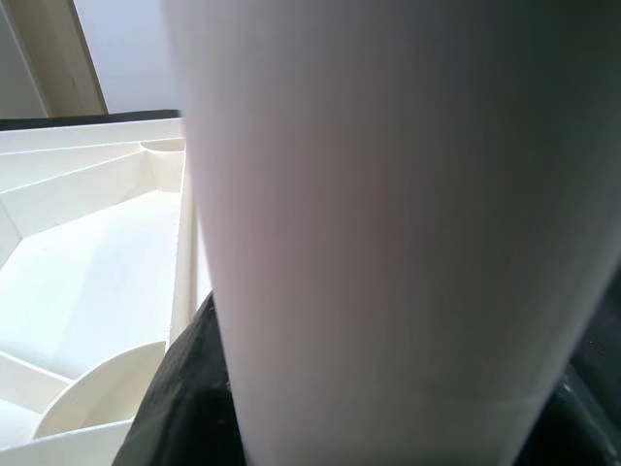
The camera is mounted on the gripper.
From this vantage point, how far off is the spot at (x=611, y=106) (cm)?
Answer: Approx. 4.1 centimetres
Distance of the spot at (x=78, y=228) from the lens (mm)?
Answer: Approx. 280 millimetres
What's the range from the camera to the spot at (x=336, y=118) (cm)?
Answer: Approx. 4.3 centimetres
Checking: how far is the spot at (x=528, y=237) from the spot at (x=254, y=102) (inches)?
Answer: Approx. 1.4 inches
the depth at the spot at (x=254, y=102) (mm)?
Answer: Approx. 46 millimetres
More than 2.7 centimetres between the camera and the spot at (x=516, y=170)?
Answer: Yes
